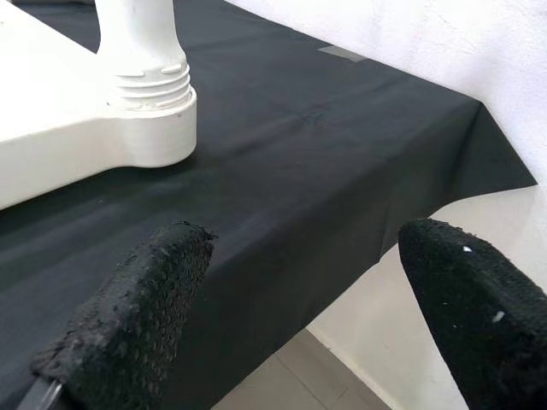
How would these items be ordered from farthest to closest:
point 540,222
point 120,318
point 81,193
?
1. point 540,222
2. point 81,193
3. point 120,318

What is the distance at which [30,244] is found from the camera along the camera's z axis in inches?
6.68

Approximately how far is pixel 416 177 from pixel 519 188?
15.5 cm

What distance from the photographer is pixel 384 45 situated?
43.1 cm

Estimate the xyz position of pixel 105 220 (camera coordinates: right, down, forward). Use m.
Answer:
(-0.090, 0.009, 0.187)

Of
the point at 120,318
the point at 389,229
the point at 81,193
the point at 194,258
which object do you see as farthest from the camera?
the point at 389,229

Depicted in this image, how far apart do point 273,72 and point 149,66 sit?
8.29 inches

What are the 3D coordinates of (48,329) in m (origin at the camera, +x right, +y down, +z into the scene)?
(-0.090, 0.050, 0.139)

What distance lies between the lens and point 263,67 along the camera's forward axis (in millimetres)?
388

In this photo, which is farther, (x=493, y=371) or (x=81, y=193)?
(x=81, y=193)

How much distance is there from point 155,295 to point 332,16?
1.616 ft

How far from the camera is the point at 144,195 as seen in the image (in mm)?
205

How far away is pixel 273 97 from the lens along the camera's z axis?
327 mm

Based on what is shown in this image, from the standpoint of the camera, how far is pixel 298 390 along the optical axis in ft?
2.591

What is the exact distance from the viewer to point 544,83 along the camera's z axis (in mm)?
334

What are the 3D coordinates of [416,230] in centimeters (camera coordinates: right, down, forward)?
(3.8, 0.7, 9.2)

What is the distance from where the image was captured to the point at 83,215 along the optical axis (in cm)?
18.8

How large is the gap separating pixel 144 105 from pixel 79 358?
0.581 ft

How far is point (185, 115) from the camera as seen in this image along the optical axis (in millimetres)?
216

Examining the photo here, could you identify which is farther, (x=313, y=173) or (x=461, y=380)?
(x=313, y=173)

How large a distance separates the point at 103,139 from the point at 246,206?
0.091 meters

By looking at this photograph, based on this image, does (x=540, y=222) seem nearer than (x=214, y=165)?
No

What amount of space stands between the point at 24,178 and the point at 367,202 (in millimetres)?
213
